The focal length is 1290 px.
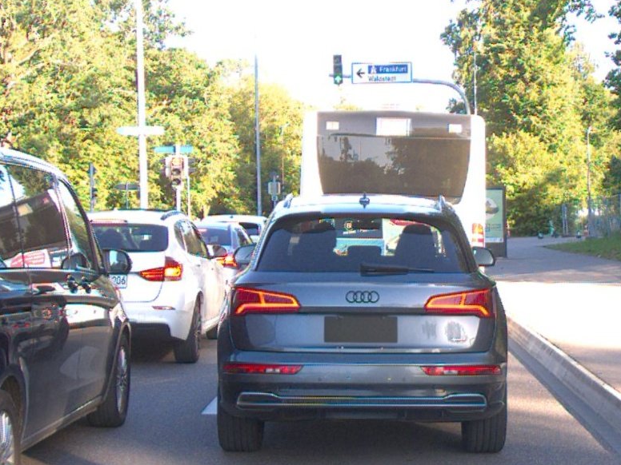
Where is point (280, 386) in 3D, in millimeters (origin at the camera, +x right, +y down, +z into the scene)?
(-175, 863, 7651)

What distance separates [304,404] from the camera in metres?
7.66

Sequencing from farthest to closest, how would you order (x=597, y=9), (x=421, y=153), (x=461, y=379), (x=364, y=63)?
(x=597, y=9)
(x=364, y=63)
(x=421, y=153)
(x=461, y=379)

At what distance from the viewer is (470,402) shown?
7.58 m

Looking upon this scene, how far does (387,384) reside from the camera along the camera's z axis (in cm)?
759

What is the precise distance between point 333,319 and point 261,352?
1.57 ft

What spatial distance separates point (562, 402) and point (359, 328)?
143 inches

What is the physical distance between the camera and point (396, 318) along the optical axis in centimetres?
766

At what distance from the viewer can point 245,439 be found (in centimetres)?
825

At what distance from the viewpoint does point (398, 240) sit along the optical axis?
304 inches

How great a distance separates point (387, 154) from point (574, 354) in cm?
526

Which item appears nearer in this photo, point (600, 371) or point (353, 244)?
point (353, 244)

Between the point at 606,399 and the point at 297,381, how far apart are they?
11.8 ft

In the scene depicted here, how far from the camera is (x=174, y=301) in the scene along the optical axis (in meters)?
13.1

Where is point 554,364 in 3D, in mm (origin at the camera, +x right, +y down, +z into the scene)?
(2518, 1300, 13195)

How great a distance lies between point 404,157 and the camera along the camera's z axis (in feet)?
56.0

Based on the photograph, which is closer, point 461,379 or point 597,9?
point 461,379

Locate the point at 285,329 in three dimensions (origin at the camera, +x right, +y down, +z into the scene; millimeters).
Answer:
(-145, 550, 7738)

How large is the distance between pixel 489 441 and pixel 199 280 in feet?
20.2

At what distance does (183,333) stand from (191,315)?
19 cm

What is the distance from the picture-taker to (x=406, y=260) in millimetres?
7768

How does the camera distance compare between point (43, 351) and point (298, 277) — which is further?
point (298, 277)

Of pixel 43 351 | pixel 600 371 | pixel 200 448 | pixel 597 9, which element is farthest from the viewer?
pixel 597 9
